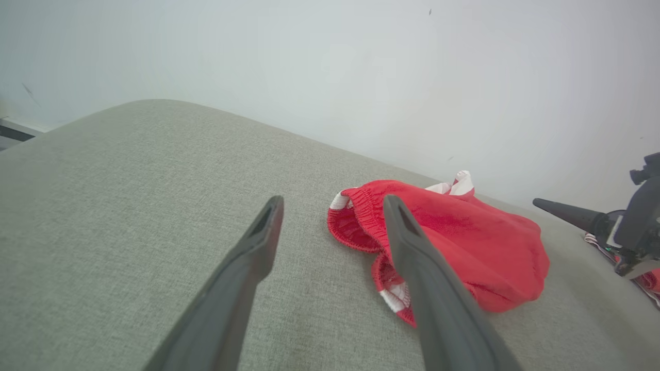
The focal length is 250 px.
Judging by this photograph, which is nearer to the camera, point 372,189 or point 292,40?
point 372,189

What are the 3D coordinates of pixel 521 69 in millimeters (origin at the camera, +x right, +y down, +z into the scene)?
(380, -254, 484)

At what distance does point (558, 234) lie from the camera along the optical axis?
0.411 meters

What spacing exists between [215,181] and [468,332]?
25.3 centimetres

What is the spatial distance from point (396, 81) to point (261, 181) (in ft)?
1.278

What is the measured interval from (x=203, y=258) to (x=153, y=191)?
9.1 centimetres

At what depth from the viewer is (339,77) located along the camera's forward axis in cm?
52.0

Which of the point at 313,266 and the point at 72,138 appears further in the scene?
the point at 72,138

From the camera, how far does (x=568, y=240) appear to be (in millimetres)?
407

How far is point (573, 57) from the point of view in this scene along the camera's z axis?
1.519 feet

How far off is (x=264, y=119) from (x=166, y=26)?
0.862 feet

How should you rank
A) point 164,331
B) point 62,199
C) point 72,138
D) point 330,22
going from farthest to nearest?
1. point 330,22
2. point 72,138
3. point 62,199
4. point 164,331

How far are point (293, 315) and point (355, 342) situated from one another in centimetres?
4.7

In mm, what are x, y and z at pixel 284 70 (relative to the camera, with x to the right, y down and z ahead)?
(-100, -263, 519)

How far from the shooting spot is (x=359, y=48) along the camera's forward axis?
489 millimetres

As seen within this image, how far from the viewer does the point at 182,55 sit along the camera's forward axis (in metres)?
0.514

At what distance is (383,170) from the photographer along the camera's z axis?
0.397m

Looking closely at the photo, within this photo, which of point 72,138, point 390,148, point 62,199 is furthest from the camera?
point 390,148

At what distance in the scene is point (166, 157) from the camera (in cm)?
26.6

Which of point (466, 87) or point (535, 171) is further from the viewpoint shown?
point (535, 171)

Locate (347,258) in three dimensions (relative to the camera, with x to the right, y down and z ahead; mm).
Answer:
(14, 56, 224)

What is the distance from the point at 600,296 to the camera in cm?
29.8

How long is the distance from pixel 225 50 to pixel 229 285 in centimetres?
57.8
